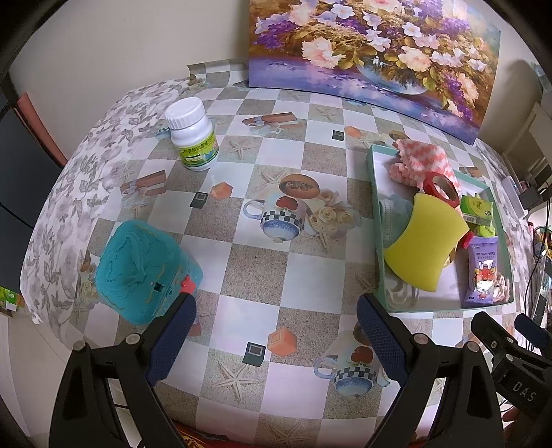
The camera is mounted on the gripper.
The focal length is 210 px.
how far away is the yellow sponge at (x=426, y=241) from the teal-rimmed tray at (x=374, y=193)
No need to be exact. Write numbers in words.
=> Nine centimetres
Distance of the spot at (x=264, y=228) from the lens? No need to be exact. Write numbers in words.
=> Twenty-five centimetres
Checking: how far is the teal-rimmed tray at (x=374, y=193) from my camera right now? No need to be exact. Write numbers in words.
=> Twenty-four centimetres
The yellow sponge at (x=426, y=241) closer than 10 centimetres to the lens? True or false?
=> False
Identify whichever of the white pill bottle at (x=193, y=138) and the spot at (x=342, y=61) lies farther from the camera.
=> The spot at (x=342, y=61)
What distance is the pink-and-white cloth at (x=424, y=160) from the camera at? No need to be exact. Write numbers in words.
=> Twenty-three centimetres
